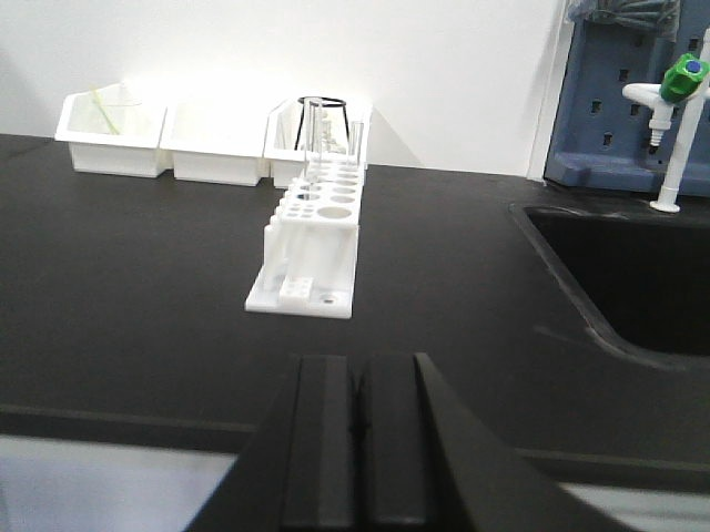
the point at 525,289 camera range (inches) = 24
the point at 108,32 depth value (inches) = 39
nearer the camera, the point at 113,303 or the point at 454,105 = point at 113,303
